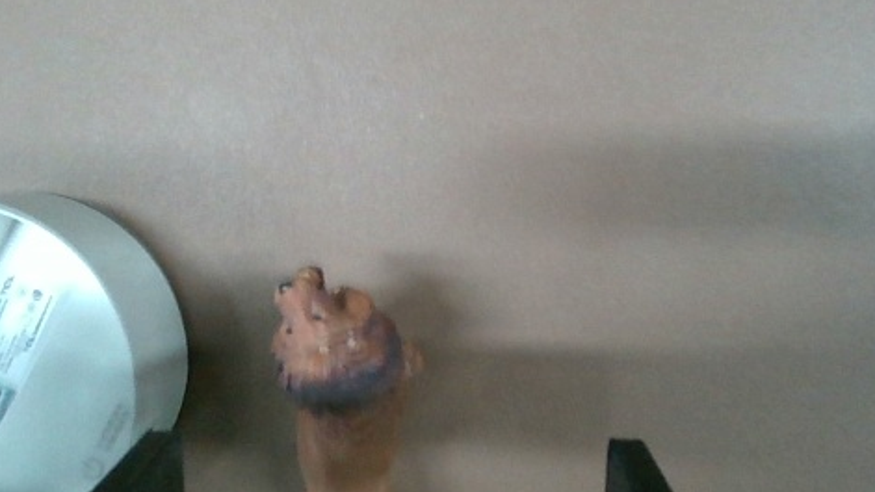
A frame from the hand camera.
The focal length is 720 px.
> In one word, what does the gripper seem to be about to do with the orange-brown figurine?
Grasping
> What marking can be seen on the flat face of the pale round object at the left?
A label with small print
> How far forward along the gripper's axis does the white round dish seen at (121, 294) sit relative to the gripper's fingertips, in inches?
2.6 inches.
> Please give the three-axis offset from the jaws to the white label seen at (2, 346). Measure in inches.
You'd move 5.2 inches left, 0.4 inches up and 2.7 inches forward.
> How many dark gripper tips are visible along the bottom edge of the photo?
There are two dark gripper tips visible.
